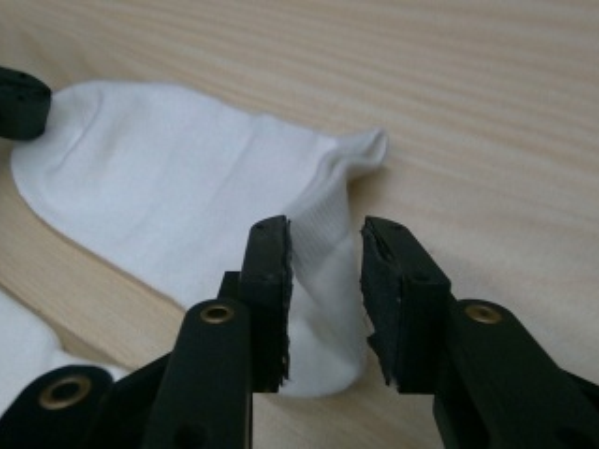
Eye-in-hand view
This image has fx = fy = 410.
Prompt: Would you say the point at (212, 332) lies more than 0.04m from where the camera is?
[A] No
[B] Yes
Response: [B] Yes

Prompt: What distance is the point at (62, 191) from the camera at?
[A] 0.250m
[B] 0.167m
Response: [B] 0.167m

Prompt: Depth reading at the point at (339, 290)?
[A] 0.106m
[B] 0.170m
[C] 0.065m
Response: [A] 0.106m

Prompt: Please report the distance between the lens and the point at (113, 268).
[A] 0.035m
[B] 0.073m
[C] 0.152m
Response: [C] 0.152m

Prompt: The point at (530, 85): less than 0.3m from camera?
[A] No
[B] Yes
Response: [B] Yes

